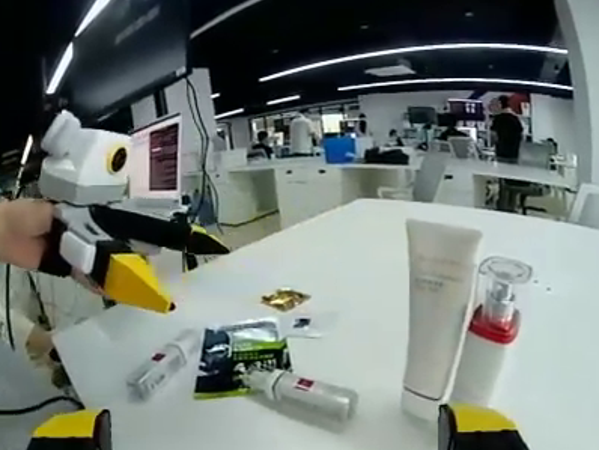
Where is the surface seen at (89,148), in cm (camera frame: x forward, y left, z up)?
(21.1, 16.5, 6.8)

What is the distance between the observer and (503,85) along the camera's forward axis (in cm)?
514.4

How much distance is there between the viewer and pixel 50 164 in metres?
0.206

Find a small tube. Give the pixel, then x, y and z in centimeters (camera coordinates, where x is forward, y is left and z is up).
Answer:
(303,393), at (27.6, -0.6, -16.1)

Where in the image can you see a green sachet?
(243, 355)

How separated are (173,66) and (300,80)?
5.864 metres

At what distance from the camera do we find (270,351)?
0.386 m

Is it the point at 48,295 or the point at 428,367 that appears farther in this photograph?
the point at 48,295

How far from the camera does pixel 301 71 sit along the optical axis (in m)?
5.636

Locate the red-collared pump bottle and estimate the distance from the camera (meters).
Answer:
[486, 336], 0.186 meters

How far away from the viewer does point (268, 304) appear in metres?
0.518

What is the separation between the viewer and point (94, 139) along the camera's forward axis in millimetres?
213

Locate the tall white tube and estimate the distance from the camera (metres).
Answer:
(438, 313), 0.225 metres

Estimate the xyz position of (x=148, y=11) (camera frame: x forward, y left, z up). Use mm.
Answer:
(566, 334, 525)

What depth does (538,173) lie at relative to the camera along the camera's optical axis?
223.0 cm

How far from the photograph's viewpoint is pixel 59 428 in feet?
0.210

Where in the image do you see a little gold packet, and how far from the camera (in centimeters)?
[283, 300], 52.7 centimeters

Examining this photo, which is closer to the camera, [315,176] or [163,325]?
[163,325]

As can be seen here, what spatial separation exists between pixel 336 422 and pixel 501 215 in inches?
36.67

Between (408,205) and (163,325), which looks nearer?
(163,325)

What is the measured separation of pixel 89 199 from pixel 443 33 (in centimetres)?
525.1

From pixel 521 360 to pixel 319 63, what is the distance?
5806 millimetres
